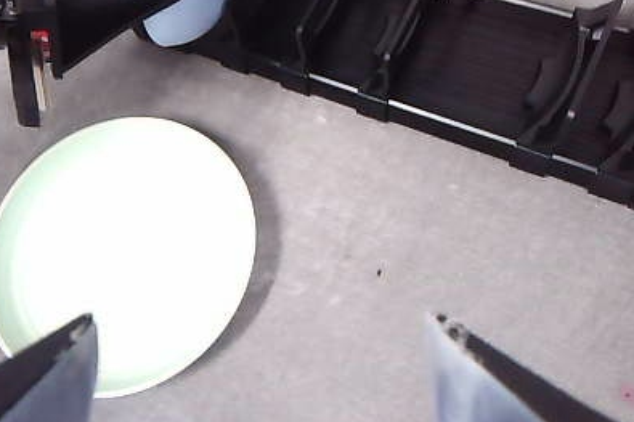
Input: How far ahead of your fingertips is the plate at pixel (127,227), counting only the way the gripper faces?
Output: 368 mm
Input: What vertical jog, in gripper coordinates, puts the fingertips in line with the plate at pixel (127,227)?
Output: down 142 mm
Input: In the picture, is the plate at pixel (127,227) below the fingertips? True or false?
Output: false
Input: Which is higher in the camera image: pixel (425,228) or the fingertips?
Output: pixel (425,228)
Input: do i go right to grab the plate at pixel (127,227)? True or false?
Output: false
